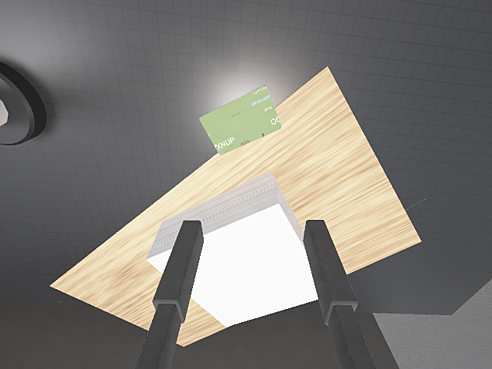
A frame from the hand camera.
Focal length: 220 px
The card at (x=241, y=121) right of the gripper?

no

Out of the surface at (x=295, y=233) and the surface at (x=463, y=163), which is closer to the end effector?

the surface at (x=295, y=233)

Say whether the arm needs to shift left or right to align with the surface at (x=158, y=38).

left

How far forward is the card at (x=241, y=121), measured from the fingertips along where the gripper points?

7.2 inches

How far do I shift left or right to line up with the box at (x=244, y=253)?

0.3 inches to the left

